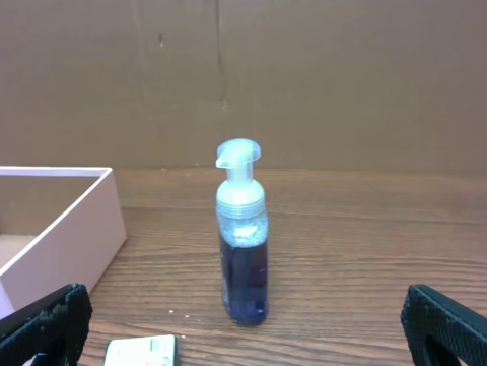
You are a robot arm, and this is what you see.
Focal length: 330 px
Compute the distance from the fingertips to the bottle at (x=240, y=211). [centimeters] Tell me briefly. About 16 cm from the bottle at (x=240, y=211).
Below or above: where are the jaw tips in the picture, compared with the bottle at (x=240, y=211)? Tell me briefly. The jaw tips appear below the bottle at (x=240, y=211) in the picture.
